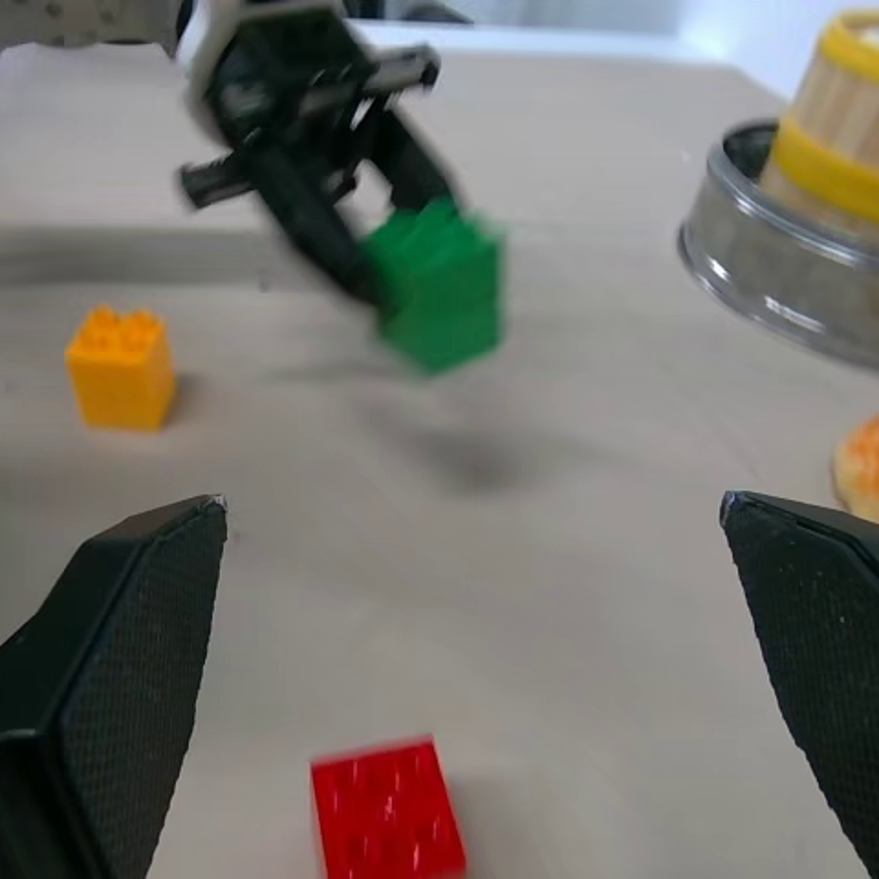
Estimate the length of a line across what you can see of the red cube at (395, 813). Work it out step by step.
Actual size ≈ 3.1 cm
Edge pixels: (315, 825), (451, 805)
Size in the image = √((451 − 315)² + (825 − 805)²) = 137 px
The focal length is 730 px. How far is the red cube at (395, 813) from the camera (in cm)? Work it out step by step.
Depth = focal length × actual size ÷ size in the image = 730 × 3.1 ÷ 137 = 16.5 cm
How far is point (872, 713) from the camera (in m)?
0.071
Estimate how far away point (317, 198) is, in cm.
23.2
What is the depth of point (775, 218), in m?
0.384
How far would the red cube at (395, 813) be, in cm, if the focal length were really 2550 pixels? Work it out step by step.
Depth = focal length × actual size ÷ size in the image = 2550 × 3.1 ÷ 137 = 57.7 cm
